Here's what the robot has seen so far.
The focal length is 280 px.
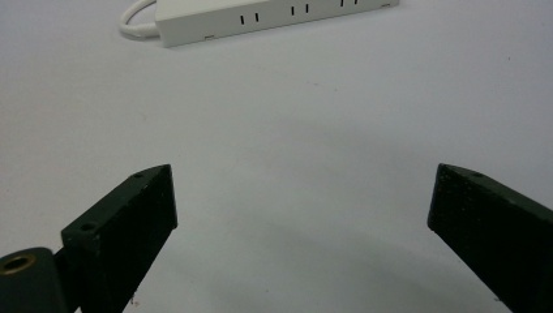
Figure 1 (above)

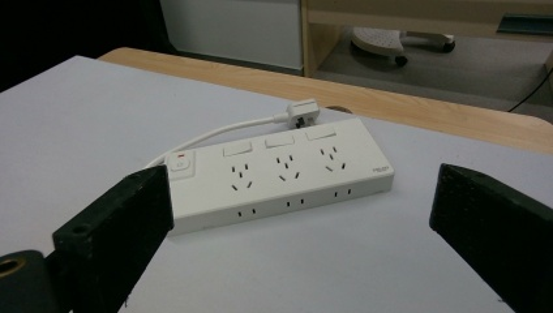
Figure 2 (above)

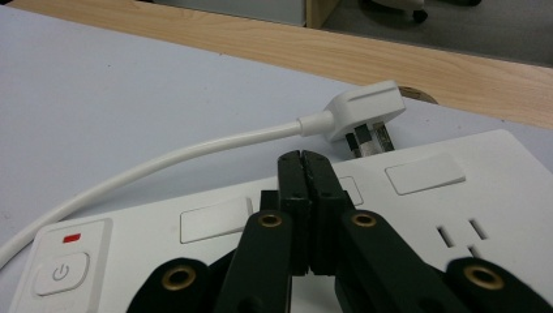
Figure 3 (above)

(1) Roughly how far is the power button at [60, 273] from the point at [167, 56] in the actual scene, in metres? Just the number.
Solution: 0.188
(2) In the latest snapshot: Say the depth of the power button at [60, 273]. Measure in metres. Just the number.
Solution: 0.103
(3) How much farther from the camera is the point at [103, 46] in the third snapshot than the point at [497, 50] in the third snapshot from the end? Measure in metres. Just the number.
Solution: 0.059
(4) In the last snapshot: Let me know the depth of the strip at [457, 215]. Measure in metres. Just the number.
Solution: 0.106
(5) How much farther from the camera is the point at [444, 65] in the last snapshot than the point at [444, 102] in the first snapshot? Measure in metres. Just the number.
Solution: 0.060
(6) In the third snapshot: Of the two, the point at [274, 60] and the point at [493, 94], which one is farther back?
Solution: point at [274, 60]
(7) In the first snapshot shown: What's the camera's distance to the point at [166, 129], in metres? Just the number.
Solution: 0.180
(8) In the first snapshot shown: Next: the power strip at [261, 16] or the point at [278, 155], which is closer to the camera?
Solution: point at [278, 155]
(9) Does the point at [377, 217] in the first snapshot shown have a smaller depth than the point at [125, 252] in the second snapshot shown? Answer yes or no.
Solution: No.
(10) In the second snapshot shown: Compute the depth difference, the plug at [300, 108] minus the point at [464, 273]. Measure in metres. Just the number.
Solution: 0.112
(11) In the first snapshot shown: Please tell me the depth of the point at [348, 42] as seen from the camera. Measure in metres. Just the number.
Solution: 0.226
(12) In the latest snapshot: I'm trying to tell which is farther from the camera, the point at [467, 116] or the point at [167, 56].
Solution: point at [167, 56]
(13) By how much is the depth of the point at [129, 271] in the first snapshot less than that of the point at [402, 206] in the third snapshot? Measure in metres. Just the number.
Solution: 0.042
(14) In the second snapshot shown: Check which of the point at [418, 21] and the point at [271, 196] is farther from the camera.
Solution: point at [418, 21]
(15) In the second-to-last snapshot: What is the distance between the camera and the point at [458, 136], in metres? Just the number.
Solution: 0.341
